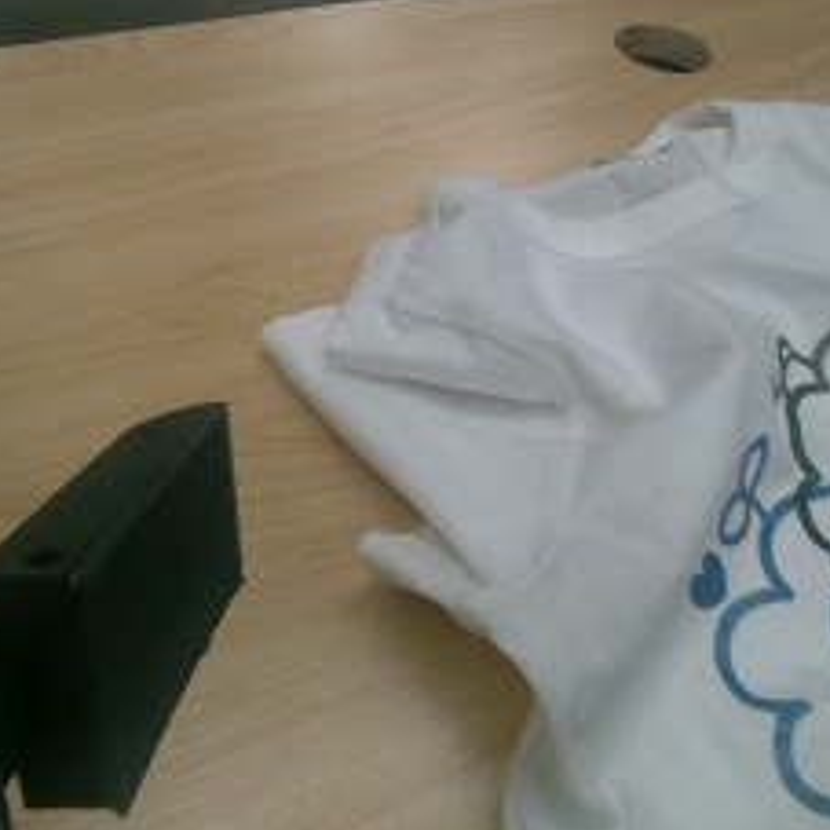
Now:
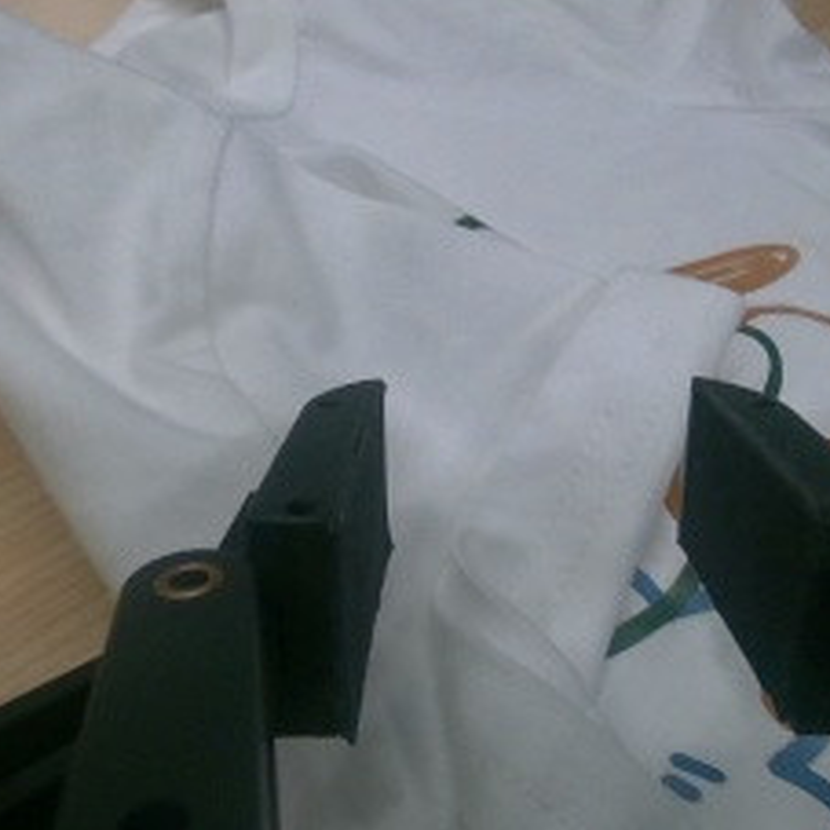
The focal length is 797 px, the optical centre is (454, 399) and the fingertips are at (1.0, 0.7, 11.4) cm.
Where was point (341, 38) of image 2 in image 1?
[803, 154]
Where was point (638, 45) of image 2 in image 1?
out of view
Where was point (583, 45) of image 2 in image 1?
out of view
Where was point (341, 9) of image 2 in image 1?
[805, 136]
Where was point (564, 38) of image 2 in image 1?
out of view
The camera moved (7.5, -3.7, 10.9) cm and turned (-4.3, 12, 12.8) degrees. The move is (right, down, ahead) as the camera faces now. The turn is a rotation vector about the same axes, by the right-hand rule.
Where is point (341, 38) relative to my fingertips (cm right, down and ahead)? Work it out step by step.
Same point in image 1: (803, 154)
Lens distortion: small
Without the rotation = (803, 154) rotated by (4.3, -12, -12.8) degrees = (561, 52)
Shift in x = 561 - 341 = 220 px
Pixels from centre = 561 - 454 = 107 px
Depth = (focal length × move right - pixels from centre × move ahead) / shift = (797 × 7.5 - 107 × 10.9) / 220 = (5977.5 - 1166.3) / 220 = 4811.2 / 220 = 21.9 cm
Right of the camera = (x - centre x) × depth / focal length = (341 - 454) × 21.9 / 797 = -3.1 cm
Down from the camera = (y - centre y) × depth / focal length = (38 - 399) × 21.9 / 797 = -9.9 cm
From the fingertips = (right, down, depth) - fingertips = (-3.1, -9.9, 21.9) - (1.0, 0.7, 11.4) = (-4.1, -10.6, 10.5) cm
Is that point where the fingertips would close? no
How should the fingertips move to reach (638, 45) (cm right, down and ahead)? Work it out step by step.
Same point in image 1: out of view, so can't triangulate
Estimated depth ≈ 23.8 cm
Right of the camera = (x - centre x) × depth / focal length = (638 - 454) × 23.8 / 797 = 5.5 cm
Down from the camera = (y - centre y) × depth / focal length = (45 - 399) × 23.8 / 797 = -10.6 cm
From the fingertips = (right, down, depth) - fingertips = (5.5, -10.6, 23.8) - (1.0, 0.7, 11.4) = (4.5, -11.3, 12.4) cm
Is that point where the fingertips would close? no
